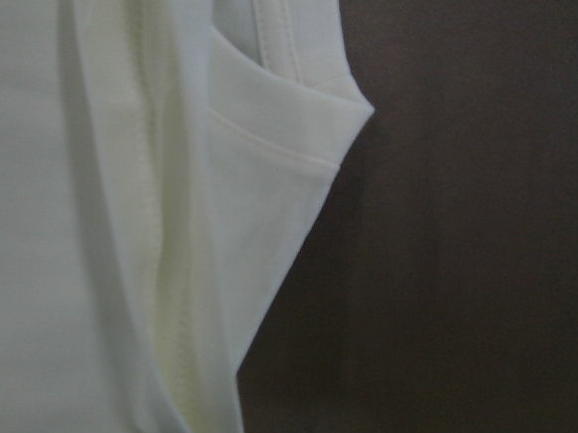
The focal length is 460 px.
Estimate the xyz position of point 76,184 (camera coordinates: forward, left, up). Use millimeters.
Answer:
(134, 62, 9)

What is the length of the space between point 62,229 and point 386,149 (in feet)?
0.343

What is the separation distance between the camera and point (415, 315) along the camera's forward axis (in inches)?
6.33

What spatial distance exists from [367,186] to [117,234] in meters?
0.081

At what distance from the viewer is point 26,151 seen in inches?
5.16

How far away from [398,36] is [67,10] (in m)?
0.103

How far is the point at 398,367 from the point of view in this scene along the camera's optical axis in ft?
0.527

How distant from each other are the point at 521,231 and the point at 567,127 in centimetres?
4.2

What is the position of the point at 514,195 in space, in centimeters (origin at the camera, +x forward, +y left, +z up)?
(16.7, -8.2, 0.8)

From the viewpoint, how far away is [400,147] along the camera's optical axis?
157mm

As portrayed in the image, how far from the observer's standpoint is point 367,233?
0.156 metres

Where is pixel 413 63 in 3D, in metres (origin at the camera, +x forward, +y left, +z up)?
(0.156, -0.042, 0.052)

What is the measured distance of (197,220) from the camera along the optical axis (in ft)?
0.453

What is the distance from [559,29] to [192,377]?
0.175 m

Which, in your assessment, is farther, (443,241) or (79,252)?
(443,241)

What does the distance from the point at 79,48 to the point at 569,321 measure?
193mm

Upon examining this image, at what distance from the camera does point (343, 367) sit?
0.513 feet

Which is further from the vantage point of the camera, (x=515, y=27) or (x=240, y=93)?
(x=515, y=27)

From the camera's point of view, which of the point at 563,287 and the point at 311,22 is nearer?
the point at 311,22

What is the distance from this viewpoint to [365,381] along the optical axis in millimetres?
158

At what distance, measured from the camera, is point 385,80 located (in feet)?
0.507
